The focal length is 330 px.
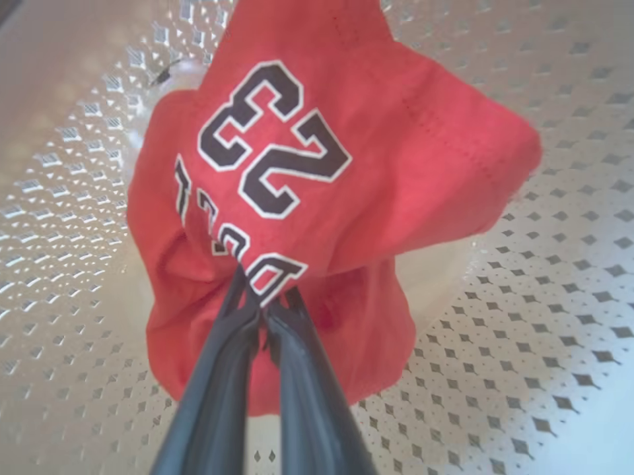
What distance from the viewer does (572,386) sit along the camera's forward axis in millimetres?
151

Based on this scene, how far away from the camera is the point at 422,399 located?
20.1 centimetres

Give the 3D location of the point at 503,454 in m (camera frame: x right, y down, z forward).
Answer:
(0.083, 0.097, 0.153)

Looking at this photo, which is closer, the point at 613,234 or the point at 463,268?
the point at 613,234

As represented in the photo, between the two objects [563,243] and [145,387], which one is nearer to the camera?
[563,243]

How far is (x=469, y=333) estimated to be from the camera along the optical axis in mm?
209

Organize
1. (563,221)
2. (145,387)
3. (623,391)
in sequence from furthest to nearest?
(145,387), (563,221), (623,391)

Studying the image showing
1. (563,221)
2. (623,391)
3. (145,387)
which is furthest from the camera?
(145,387)

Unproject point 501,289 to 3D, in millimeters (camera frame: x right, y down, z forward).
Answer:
(108, 31, 205)

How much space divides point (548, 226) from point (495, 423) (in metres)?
0.10

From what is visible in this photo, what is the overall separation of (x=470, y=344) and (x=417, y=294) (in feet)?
0.14

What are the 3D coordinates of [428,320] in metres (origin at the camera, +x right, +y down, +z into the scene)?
(0.075, 0.056, 0.232)

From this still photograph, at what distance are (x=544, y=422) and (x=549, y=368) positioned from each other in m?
0.03

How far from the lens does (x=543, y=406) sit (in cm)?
15.5

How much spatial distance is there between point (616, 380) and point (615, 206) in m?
0.07

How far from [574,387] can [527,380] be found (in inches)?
0.83

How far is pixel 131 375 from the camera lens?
20.1 centimetres

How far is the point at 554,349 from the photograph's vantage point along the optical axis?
6.58 inches

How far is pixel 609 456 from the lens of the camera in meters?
0.12

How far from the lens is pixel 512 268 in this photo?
0.20m

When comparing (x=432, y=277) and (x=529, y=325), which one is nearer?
(x=529, y=325)

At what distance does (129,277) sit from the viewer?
213 mm

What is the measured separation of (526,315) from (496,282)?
0.03m
